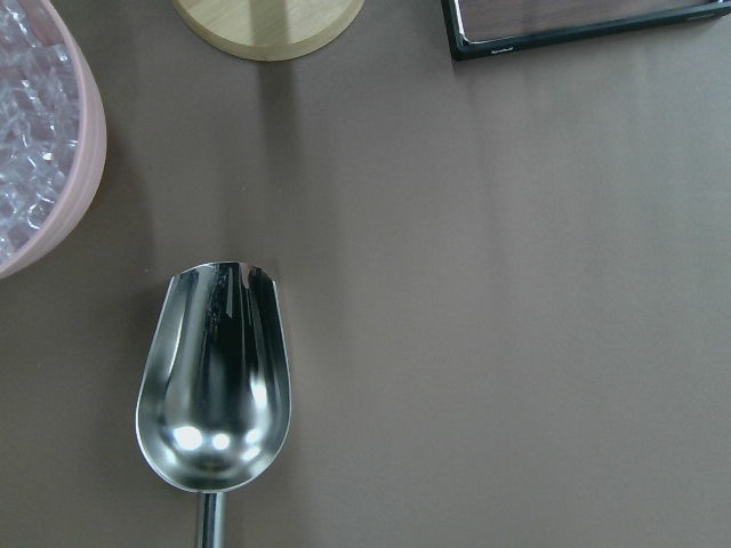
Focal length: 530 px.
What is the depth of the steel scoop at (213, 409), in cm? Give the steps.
Actual size ≈ 15.1 cm
Opposite edges: (197, 492), (244, 264)
Size in pixels = √((244 − 197)² + (492 − 264)²) = 233 px
Depth = focal length × actual size ÷ size in pixels = 530 × 15.1 ÷ 233 = 34.3 cm
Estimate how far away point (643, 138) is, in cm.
39.5
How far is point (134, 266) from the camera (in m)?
0.379
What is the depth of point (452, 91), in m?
0.390
